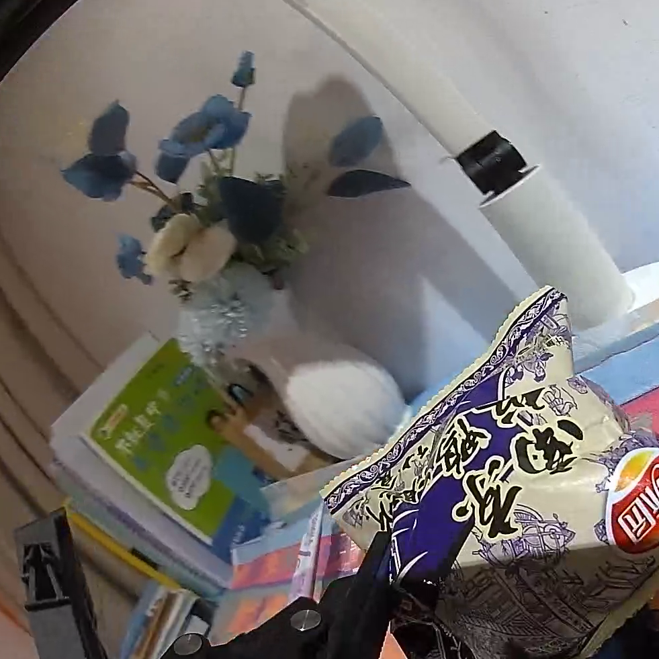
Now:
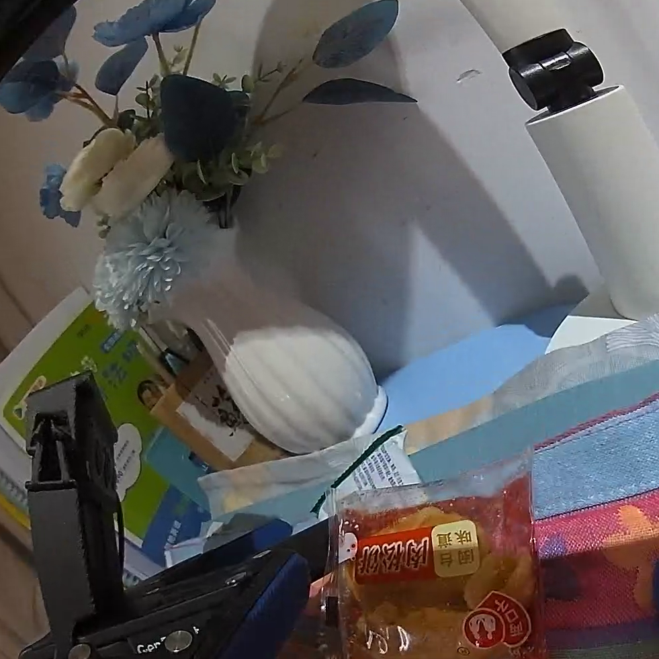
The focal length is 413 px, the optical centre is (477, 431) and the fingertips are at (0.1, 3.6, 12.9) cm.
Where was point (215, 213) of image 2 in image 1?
[271, 279]
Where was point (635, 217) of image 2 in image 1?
[559, 261]
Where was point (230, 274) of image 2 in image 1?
[286, 323]
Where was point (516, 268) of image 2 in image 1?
[500, 302]
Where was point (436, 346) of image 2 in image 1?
[449, 370]
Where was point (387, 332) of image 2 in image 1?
[410, 361]
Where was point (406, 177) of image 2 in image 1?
[410, 242]
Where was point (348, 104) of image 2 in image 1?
[361, 191]
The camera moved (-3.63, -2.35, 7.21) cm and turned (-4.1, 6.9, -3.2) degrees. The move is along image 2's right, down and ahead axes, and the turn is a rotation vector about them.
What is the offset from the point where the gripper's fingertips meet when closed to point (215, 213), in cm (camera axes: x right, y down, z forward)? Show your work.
In image 1: (271, 279)
Lens distortion: too large to triangulate
Depth by eye: about 17.0 cm
Right of the camera: about -14.4 cm
Down from the camera: about -12.0 cm
Offset = (right, down, depth) - fingertips = (-14.4, -12.0, 17.0) - (0.1, 3.6, 12.9) = (-14.5, -15.6, 4.1) cm
Between the fingers? no
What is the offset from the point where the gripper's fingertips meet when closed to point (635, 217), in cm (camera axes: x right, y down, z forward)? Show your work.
In image 1: (559, 261)
Lens distortion: too large to triangulate
Depth by eye: about 13.6 cm
Right of the camera: about 6.1 cm
Down from the camera: about -8.3 cm
Offset = (right, down, depth) - fingertips = (6.1, -8.3, 13.6) - (0.1, 3.6, 12.9) = (6.0, -11.9, 0.7) cm
Between the fingers? no
